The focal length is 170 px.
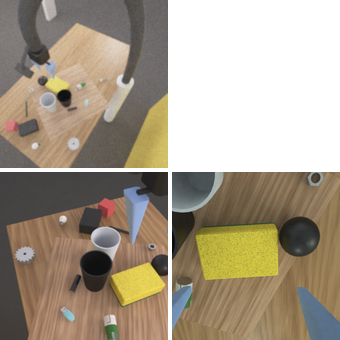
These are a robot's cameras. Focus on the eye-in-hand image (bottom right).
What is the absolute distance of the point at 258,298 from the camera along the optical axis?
0.318 metres

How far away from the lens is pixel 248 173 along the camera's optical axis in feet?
0.763

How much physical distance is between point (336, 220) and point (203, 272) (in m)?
0.217

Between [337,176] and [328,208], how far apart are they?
0.045 m

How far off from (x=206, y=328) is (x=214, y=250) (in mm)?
196

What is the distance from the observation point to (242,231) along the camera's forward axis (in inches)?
8.91

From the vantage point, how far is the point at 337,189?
243mm

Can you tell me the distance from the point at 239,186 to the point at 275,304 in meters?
0.217

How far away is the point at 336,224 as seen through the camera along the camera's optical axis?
26.4 centimetres

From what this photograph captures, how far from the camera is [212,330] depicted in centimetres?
35.0

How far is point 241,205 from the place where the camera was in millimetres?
250

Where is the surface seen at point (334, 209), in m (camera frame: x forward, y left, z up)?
(0.254, -0.119, 0.071)

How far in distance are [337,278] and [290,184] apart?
0.606ft

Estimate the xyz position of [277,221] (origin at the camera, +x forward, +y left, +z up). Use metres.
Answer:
(0.260, -0.034, 0.053)

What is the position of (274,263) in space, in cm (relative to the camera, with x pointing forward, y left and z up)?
(24.5, -2.6, -1.1)

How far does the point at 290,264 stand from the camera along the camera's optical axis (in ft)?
0.952

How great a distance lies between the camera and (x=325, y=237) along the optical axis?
27.2cm
